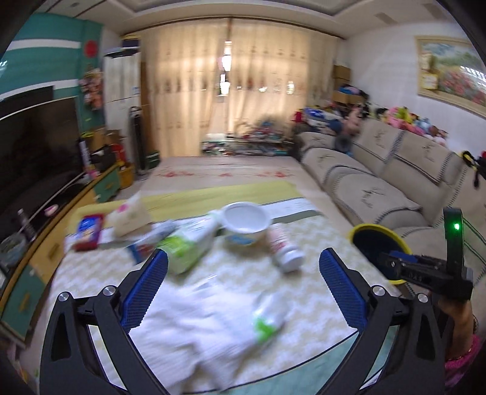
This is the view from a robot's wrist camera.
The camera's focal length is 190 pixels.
Teleop here, how wide is the white bottle at (289, 258) so I can set the jaws, in centimetres?
3.8 cm
Where along the depth axis is the white bottle at (289, 258), counting from the camera, in centimetres?
28.6 cm
How far away from the viewer does the white bowl sit, in centimetres?
36.0 cm
